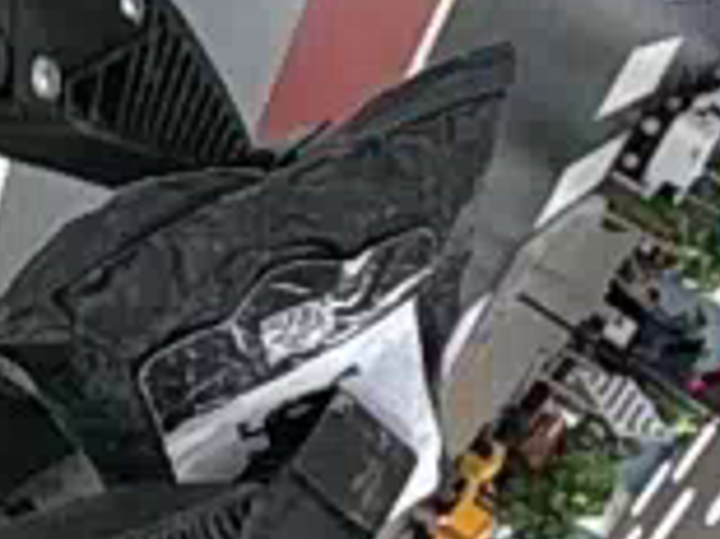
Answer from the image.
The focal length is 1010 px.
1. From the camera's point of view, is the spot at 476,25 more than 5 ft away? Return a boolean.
true
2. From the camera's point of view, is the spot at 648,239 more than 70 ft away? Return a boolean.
false
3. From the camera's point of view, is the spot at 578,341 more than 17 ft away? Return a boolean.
true
